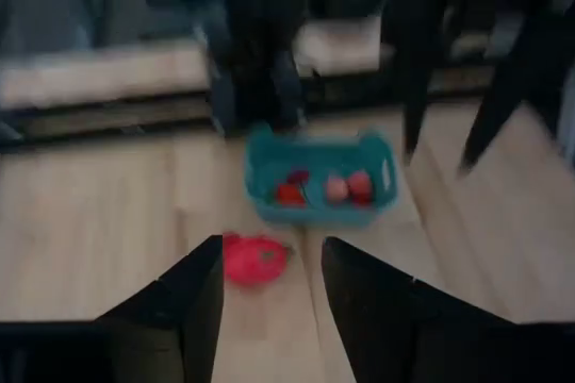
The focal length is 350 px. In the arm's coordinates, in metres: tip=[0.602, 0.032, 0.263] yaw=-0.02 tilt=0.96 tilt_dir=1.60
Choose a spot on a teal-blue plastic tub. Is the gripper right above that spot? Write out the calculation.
Teal-blue plastic tub: pixel (280, 154)
Spot straight below the gripper: (274, 373)
Gap right in the picture ≈ 0.019 m
Gap up in the picture ≈ 0.236 m
Picture right, in the arm's axes = (cos(yaw), sin(yaw)) = (cos(-0.02), sin(-0.02)) = (1.000, -0.020)
Picture up, in the arm's axes = (-sin(yaw), cos(yaw)) = (0.020, 1.000)
Move = gap right × picture right + gap up × picture up = 0.019 × (1.000, -0.020) + 0.236 × (0.020, 1.000) = (0.024, 0.236) m
Goal = tip + move = (0.602, 0.032) + (0.024, 0.236) = (0.626, 0.268) m
Distance to move = √(0.024² + 0.236²) = 0.237 m
Lined up (within 0.02 m)? 0.237 ≥ 0.02, so no
